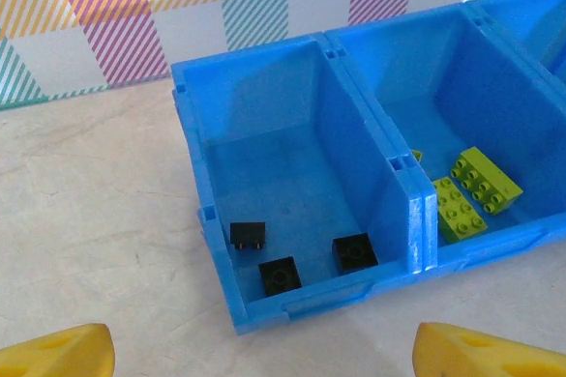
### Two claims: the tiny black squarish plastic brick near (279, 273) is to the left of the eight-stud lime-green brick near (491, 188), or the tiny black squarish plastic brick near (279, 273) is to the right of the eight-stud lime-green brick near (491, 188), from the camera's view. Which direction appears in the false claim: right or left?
Right.

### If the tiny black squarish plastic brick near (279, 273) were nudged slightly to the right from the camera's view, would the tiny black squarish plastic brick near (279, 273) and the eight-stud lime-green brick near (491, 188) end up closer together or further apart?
Closer together.

